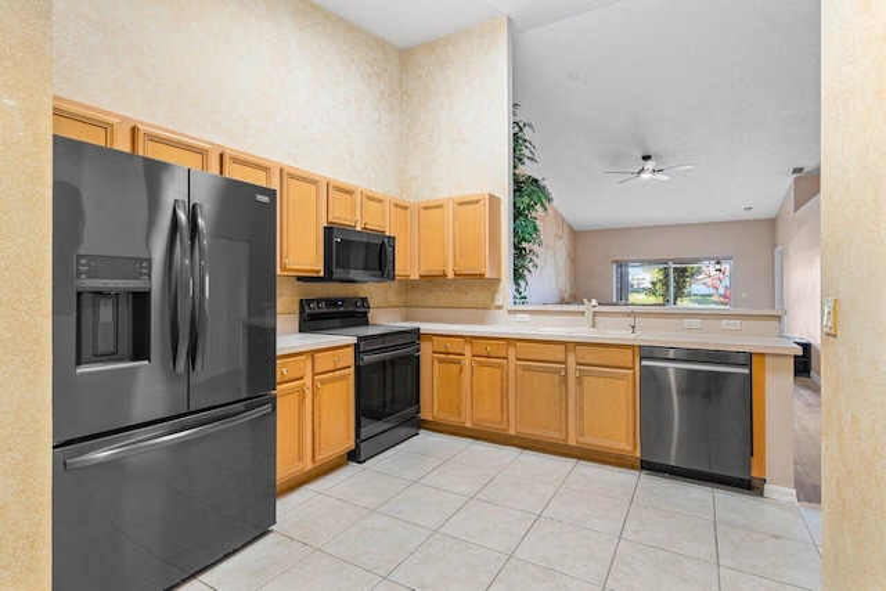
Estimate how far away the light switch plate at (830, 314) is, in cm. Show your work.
Edges: (829, 297), (829, 336)
True size ≈ 11.2 cm
Size in the image = 336 − 297 = 39 px
Focal length ≈ 450 px
Depth = focal length × true size ÷ size in the image = 450 × 11.2 ÷ 39 = 129.2 cm
